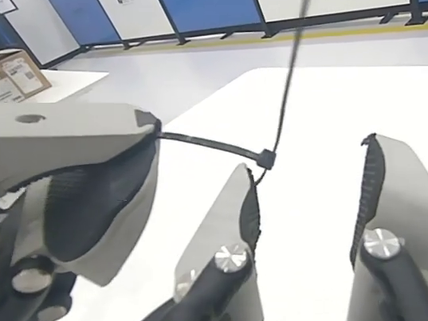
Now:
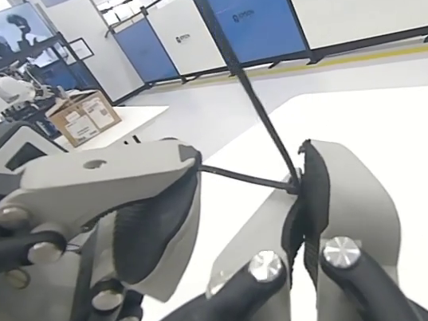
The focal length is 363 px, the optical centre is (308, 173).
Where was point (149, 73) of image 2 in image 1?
[85, 35]
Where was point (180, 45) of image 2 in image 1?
[121, 6]
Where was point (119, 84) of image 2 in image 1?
[48, 45]
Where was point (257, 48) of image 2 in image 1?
[209, 16]
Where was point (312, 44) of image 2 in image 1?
[267, 16]
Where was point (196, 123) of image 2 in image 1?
[141, 94]
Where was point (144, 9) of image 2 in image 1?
out of view
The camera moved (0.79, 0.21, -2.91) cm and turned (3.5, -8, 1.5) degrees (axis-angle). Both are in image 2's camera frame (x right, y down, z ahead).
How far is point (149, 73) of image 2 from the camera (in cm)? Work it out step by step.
In image 1: (85, 35)
Lens distortion: too large to triangulate
Depth by eye ≈ 502.8 cm
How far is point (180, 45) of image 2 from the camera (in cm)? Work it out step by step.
In image 1: (121, 6)
Lens distortion: small
Without the rotation = (121, 6) rotated by (-3.5, 8, -1.5) degrees = (181, 45)
Parallax in x = 181 - 180 = 1 px, too small to triangulate
Depth by eye ≈ 423.1 cm
